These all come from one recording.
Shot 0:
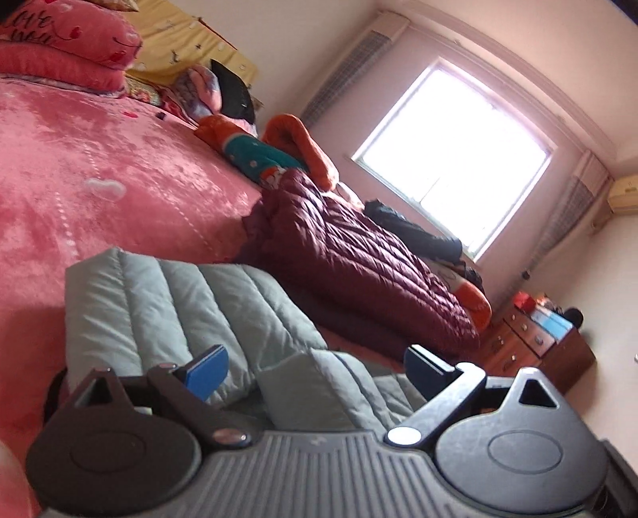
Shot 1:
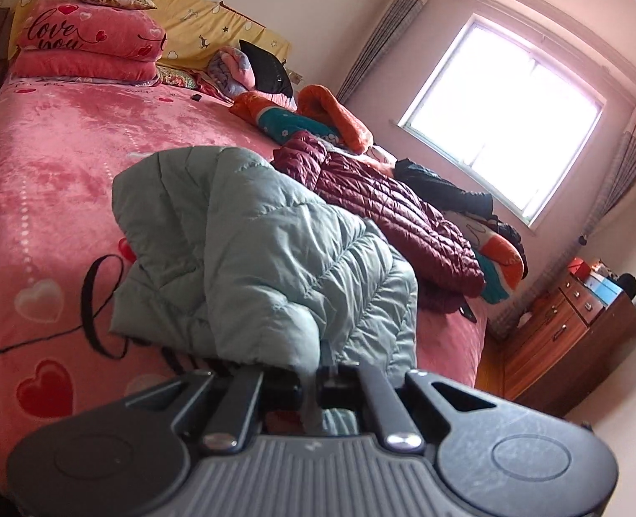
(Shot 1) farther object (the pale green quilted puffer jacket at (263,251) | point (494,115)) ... Point (494,115)
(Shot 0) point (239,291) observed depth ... 26.9 centimetres
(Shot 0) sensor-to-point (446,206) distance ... 225.1 centimetres
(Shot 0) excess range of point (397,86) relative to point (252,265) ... 169.6 centimetres
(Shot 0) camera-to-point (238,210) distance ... 65.1 centimetres
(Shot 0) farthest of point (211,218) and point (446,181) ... Point (446,181)
